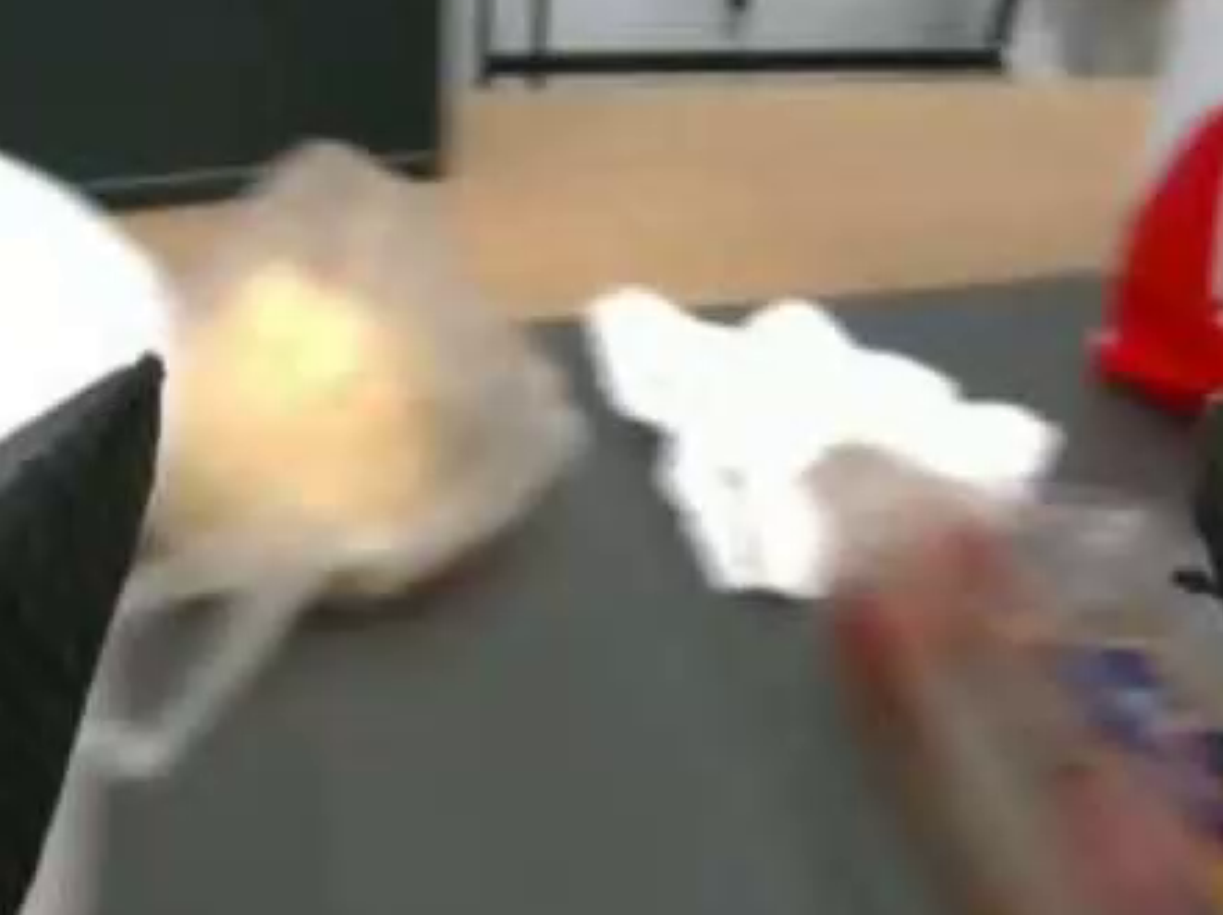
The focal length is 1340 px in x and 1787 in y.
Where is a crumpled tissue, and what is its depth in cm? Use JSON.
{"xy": [791, 422], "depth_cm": 38.2}
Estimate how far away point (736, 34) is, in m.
3.257
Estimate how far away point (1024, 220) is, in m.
0.619
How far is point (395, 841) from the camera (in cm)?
27.1
